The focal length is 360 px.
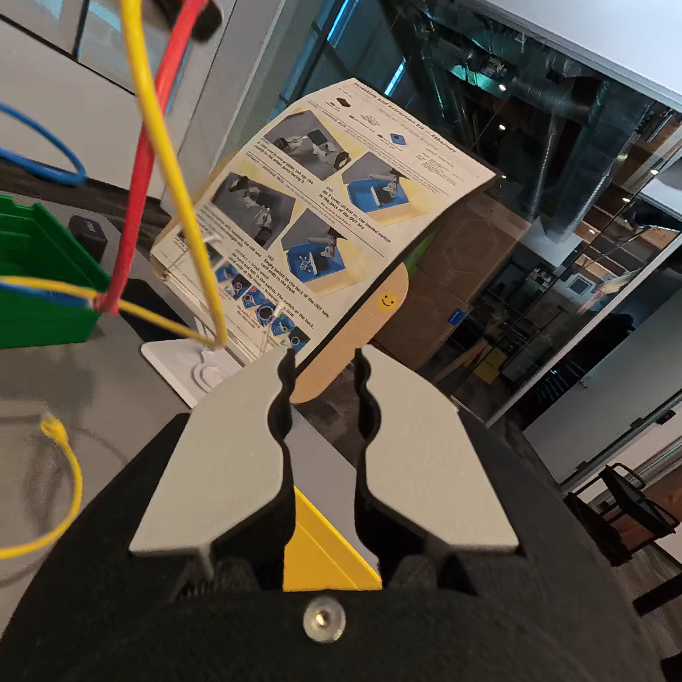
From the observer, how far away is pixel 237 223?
511 millimetres

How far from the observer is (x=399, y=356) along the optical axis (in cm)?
324.0

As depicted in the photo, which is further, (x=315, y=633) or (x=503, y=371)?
(x=503, y=371)

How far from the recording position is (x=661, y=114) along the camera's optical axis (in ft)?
9.777

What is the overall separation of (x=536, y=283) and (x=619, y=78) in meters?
2.499

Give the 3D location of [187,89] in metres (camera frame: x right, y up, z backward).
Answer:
(-1.271, 2.055, -3.101)

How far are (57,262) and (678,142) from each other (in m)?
3.294

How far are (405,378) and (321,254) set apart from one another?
0.391 metres

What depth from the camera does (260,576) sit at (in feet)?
1.124

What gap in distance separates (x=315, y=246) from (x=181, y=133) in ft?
11.656

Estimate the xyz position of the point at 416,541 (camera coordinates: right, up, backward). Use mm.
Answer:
(14, -37, -63)

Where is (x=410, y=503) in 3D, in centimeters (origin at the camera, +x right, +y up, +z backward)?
(1.4, -3.2, -6.9)

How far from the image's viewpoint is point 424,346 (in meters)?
3.140

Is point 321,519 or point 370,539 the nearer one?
point 370,539

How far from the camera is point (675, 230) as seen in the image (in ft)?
10.468

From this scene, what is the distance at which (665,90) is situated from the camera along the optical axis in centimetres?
211.5

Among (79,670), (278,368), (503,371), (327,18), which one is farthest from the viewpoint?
(503,371)

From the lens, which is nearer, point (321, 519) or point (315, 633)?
point (315, 633)

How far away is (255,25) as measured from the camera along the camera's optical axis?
2.948 metres

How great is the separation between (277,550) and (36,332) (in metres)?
0.516

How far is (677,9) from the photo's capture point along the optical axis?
207.0cm

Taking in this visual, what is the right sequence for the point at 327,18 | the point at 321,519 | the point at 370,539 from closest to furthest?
the point at 370,539, the point at 321,519, the point at 327,18

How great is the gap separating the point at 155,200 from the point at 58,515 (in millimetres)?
3887
